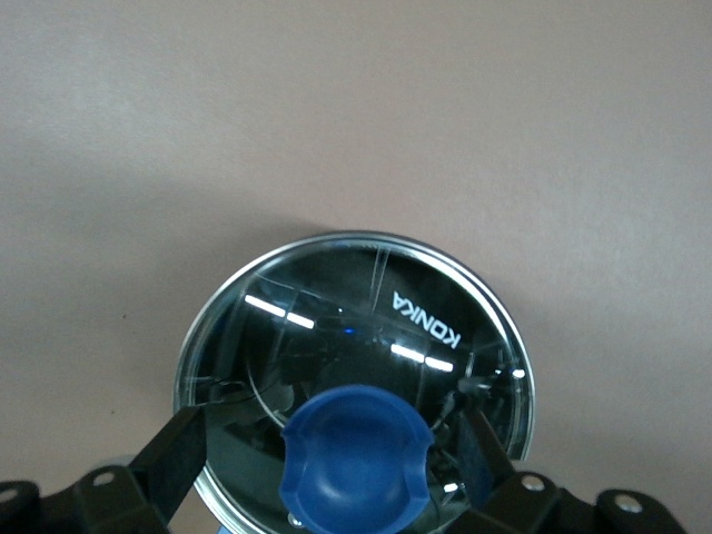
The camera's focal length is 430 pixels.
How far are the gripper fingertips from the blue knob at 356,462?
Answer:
About 1.3 cm.
